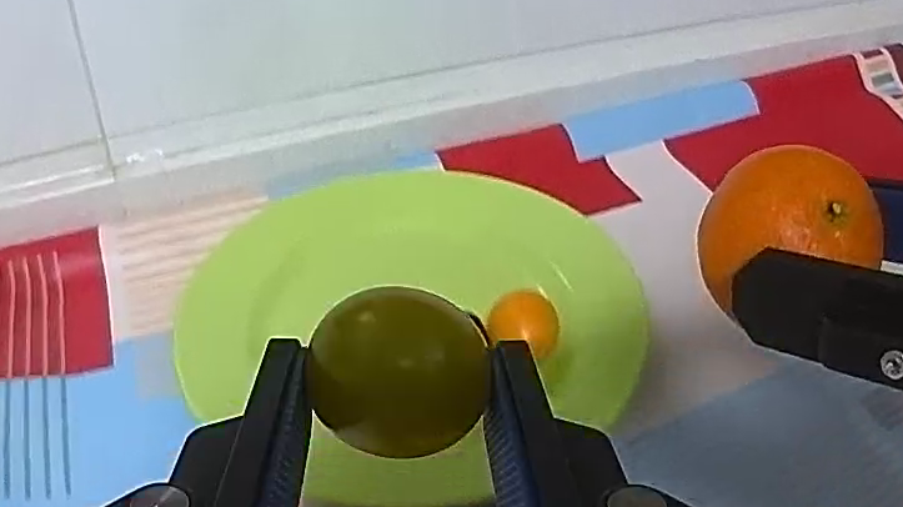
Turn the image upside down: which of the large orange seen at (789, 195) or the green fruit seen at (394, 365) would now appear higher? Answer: the green fruit
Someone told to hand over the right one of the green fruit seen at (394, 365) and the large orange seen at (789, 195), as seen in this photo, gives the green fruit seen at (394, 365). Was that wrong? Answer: yes
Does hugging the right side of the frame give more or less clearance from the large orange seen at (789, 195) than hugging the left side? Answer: less
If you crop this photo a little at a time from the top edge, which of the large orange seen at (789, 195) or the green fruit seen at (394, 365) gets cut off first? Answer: the large orange
